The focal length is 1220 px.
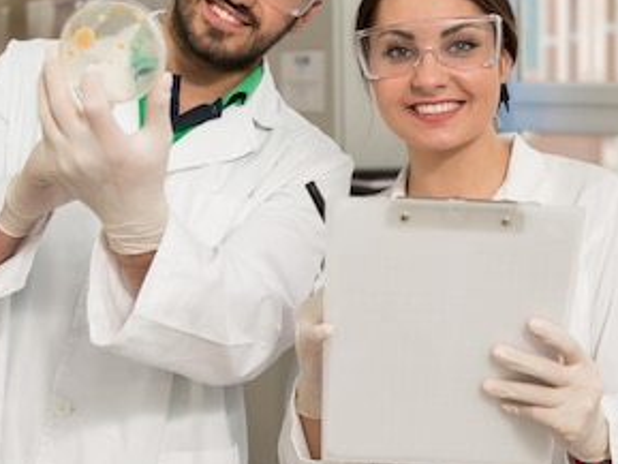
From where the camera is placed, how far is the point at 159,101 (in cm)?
105

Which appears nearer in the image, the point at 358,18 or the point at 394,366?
the point at 394,366

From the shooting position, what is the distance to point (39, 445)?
1315 millimetres

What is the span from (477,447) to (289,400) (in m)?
0.26

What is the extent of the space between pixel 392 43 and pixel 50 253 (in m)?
0.45

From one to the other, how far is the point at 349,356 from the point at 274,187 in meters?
0.34

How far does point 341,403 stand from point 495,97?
15.1 inches

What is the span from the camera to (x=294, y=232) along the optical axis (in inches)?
49.7

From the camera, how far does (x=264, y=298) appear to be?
1.19 meters

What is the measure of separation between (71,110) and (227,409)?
46 cm

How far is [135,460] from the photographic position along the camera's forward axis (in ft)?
4.29

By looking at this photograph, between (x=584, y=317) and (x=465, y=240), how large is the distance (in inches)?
10.6

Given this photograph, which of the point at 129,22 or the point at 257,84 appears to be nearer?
the point at 129,22

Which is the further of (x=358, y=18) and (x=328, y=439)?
(x=358, y=18)

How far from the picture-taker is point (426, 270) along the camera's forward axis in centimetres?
102

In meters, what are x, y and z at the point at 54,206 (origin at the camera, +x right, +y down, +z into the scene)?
(-0.24, -0.02, 1.16)

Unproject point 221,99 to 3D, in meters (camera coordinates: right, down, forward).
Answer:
(-0.10, -0.15, 1.39)

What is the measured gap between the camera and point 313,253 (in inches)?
50.2

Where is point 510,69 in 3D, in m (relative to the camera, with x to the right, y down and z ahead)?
(0.22, -0.18, 1.30)

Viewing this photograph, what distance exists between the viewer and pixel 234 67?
1.34 m

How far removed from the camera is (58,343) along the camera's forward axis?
4.43 ft
